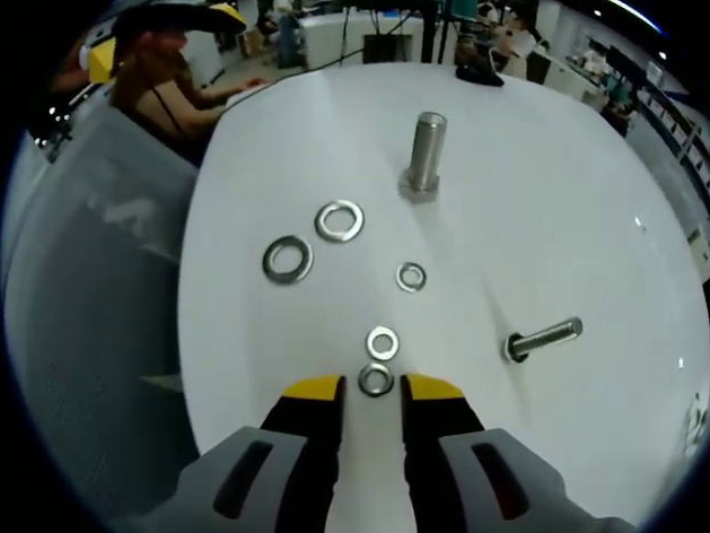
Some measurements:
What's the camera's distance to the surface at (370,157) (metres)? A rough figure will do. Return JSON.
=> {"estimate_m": 0.20}
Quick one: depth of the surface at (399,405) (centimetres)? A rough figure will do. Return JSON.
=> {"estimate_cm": 11}
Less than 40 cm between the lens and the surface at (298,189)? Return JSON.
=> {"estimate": true}
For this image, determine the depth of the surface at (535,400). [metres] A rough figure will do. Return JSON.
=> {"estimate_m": 0.10}
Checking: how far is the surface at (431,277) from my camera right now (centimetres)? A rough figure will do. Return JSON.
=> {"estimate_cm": 15}
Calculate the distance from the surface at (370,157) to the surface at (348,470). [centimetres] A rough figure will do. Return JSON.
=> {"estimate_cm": 24}
